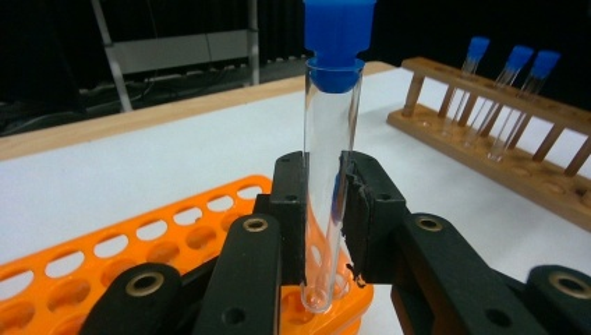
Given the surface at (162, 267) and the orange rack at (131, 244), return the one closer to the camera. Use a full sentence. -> In this photo, of the surface at (162, 267) and the orange rack at (131, 244), the one closer to the camera is the surface at (162, 267).
